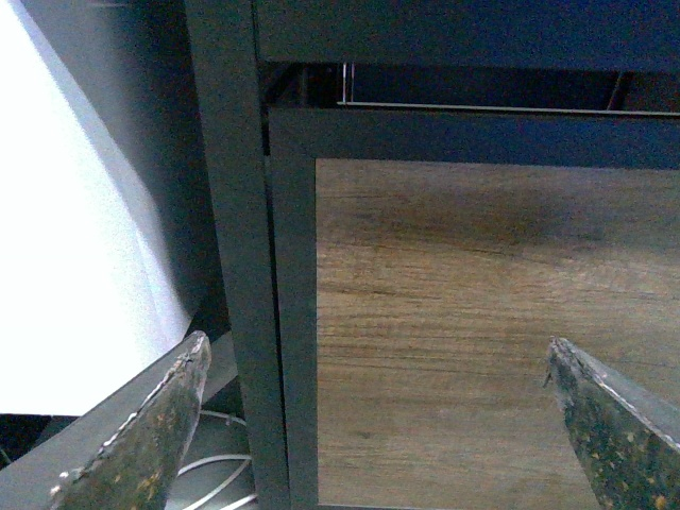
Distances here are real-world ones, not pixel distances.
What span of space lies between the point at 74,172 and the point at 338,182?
142 millimetres

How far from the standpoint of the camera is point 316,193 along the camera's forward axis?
0.785 ft

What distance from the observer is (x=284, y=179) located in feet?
0.72

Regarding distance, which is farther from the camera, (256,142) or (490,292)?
(490,292)

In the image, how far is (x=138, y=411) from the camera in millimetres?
71

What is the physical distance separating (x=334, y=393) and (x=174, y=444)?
273 mm

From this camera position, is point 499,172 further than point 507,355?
No

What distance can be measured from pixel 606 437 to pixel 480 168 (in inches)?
6.80

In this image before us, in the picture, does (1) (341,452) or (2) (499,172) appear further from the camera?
(1) (341,452)

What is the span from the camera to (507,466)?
394 mm

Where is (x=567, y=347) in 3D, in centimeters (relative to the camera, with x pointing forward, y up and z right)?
(9.3, -2.0, 5.1)

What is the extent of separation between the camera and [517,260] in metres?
0.27

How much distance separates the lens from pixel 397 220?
251 millimetres

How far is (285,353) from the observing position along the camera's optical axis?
29.4 cm

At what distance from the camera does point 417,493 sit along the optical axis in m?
0.43

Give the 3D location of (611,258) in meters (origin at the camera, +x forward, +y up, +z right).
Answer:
(0.261, 0.000, 0.169)

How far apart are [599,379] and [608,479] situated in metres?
0.02
